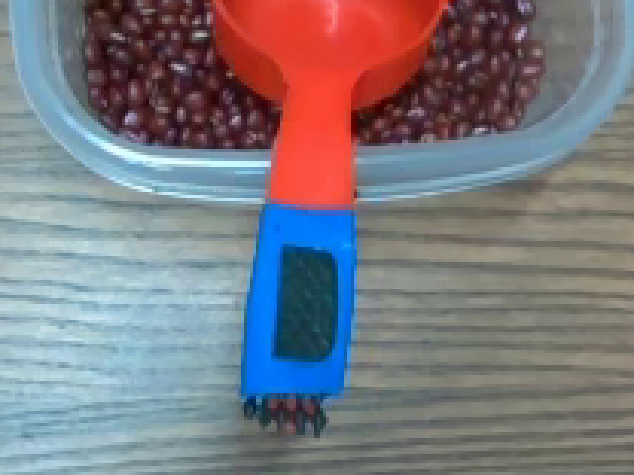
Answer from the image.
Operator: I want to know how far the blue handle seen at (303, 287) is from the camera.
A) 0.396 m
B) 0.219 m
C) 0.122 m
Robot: B
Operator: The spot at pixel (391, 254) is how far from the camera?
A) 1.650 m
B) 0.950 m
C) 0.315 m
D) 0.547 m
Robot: C
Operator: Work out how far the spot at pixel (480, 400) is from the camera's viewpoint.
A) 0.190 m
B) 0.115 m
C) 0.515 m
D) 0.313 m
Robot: D
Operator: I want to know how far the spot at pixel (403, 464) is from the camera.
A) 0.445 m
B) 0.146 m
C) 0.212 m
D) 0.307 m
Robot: D
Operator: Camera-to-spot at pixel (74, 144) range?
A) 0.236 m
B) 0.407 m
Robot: A
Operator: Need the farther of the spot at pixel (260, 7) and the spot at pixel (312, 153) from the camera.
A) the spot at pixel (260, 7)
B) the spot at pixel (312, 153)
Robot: A
